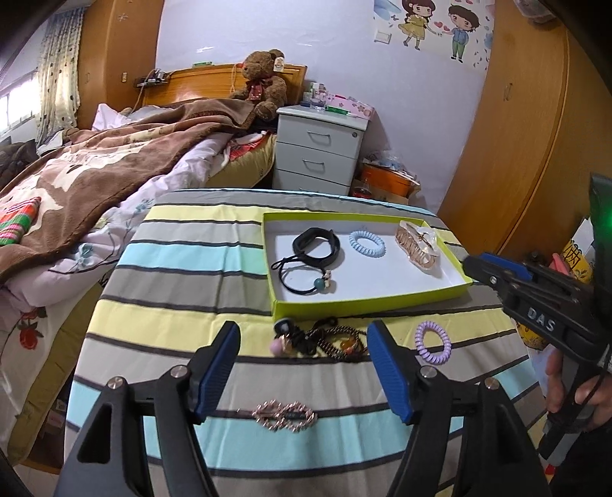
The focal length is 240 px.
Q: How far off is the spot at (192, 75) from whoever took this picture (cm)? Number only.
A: 117.0
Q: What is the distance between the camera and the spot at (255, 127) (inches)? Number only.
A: 39.6
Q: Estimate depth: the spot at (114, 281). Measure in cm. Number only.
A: 21.7
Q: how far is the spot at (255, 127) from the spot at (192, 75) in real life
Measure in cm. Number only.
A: 92.1
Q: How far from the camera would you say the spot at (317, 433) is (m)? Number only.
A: 0.152
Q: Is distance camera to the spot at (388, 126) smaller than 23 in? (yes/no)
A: No.
